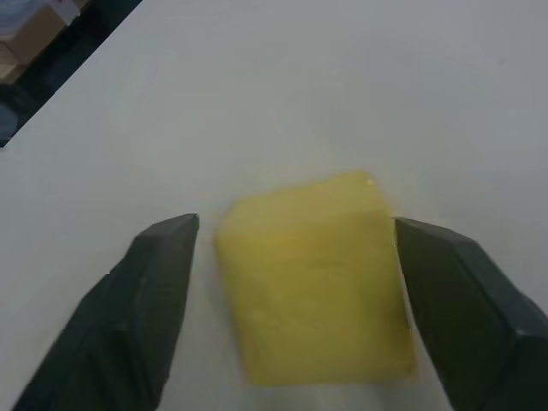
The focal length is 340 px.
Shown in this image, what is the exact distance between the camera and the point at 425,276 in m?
0.079

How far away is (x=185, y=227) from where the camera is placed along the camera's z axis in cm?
9.0

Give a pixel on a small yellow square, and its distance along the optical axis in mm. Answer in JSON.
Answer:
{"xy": [312, 279], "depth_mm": 88}

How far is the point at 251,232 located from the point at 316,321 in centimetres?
2.9

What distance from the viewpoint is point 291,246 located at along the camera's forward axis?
90mm

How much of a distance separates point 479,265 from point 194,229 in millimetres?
71

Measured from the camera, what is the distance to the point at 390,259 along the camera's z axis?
8.8 cm

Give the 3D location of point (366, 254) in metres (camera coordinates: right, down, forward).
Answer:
(0.025, 0.012, 0.088)

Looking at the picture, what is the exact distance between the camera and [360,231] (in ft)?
0.292

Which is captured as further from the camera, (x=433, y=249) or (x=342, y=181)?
(x=342, y=181)

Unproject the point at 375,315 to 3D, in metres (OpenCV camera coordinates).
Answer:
(0.026, 0.028, 0.085)

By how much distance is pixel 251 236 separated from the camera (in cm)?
9.3

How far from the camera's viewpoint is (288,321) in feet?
0.290

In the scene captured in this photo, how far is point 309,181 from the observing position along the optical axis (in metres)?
0.115

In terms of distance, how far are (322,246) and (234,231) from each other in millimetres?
25

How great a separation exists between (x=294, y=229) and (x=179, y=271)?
31 mm
